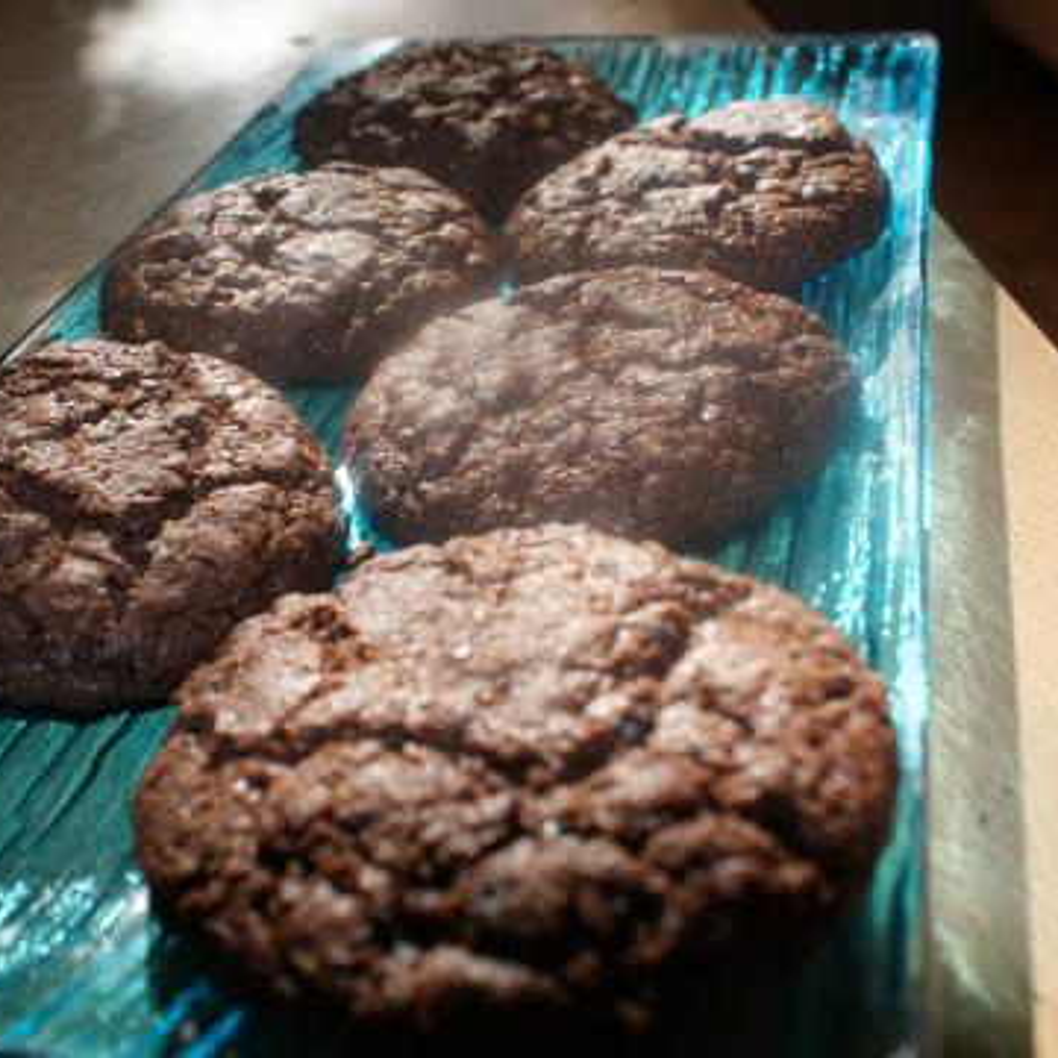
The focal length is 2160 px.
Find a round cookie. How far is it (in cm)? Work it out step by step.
Position in the image: (518, 786)
Edge pixels: (136, 821), (894, 756)
Apparent span = √((894 - 136)² + (821 - 756)²) = 761 px
True span ≈ 8.3 cm
Distance from the camera = focal length · true span / apparent span = 2160 · 8.3 / 761 = 23.6 cm
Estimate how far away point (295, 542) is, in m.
0.29
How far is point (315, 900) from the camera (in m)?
0.23
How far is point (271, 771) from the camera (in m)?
0.24
